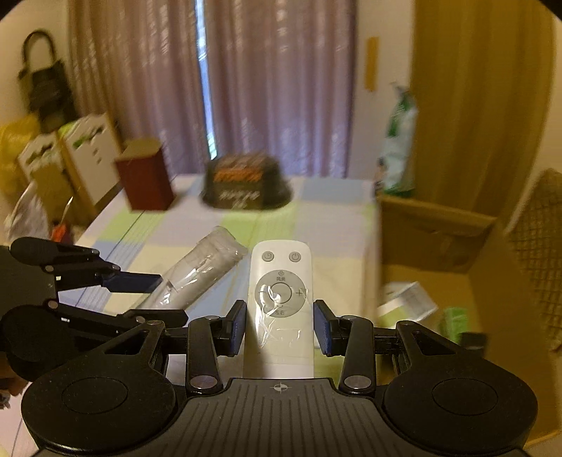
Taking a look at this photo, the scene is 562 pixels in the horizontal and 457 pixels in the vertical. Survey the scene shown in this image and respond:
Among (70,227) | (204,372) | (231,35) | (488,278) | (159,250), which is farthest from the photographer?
(231,35)

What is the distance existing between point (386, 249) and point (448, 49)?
513mm

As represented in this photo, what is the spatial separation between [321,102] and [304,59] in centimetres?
26.0

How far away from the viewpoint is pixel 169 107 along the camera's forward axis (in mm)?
1330

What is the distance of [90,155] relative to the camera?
0.932m

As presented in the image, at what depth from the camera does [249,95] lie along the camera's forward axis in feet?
4.261

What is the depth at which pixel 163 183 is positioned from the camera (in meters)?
0.543

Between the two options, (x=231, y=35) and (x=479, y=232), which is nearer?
(x=479, y=232)

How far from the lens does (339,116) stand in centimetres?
128.7

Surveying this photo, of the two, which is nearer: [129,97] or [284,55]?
[284,55]

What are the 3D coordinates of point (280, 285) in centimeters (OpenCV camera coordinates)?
(0.0, 2.5, 14.9)

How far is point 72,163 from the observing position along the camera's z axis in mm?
831

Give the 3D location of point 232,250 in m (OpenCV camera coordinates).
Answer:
(-0.039, 0.007, 0.211)

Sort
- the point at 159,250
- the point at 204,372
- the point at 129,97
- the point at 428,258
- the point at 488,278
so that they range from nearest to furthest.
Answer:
the point at 204,372
the point at 488,278
the point at 428,258
the point at 159,250
the point at 129,97

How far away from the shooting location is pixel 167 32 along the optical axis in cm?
100.2

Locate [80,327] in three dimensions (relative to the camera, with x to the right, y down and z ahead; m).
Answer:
(-0.119, 0.050, 0.116)

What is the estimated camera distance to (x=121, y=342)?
6.9 centimetres

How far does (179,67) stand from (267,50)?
1.649 feet

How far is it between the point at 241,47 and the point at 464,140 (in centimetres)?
118.8

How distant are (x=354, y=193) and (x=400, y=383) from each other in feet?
1.935

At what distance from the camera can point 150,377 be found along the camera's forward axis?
0.052 meters

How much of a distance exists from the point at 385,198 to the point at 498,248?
198 mm

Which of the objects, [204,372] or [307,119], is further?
[307,119]
